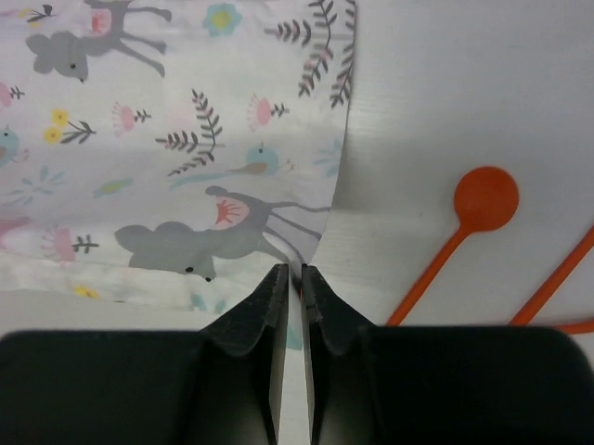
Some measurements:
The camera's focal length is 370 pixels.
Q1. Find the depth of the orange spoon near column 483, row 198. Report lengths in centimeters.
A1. 24.6 centimeters.

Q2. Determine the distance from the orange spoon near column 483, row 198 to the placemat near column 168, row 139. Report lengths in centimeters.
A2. 23.1 centimeters.

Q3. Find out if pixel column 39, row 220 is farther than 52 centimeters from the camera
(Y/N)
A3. N.

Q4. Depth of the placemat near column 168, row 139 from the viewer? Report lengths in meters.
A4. 0.278 meters.

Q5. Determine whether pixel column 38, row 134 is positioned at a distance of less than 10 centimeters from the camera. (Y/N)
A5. N.

